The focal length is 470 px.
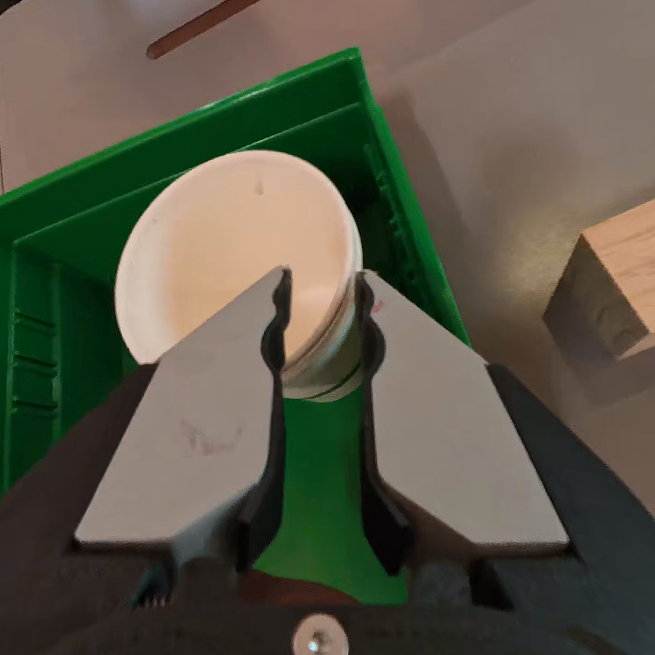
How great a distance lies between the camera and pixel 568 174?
0.260 metres

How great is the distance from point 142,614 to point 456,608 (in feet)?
0.115

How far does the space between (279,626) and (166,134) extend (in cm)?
21.5

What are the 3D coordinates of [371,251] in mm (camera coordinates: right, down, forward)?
(26, -45, 276)

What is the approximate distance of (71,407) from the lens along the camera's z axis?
0.256 meters

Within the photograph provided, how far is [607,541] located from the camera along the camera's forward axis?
0.213 feet

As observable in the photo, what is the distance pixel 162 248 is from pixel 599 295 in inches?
7.38

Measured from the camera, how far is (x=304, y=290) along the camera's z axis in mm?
154

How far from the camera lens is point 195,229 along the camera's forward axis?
0.564ft

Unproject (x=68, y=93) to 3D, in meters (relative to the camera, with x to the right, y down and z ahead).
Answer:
(-0.223, -0.203, 0.401)

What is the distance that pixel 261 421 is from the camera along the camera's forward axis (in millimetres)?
82

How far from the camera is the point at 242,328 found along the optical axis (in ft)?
0.344

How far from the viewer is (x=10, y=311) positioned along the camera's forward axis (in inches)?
9.45

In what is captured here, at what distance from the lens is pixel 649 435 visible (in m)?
0.217

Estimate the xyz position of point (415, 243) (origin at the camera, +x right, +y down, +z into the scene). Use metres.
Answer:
(0.031, -0.030, 0.166)

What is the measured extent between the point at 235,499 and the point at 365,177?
0.226m
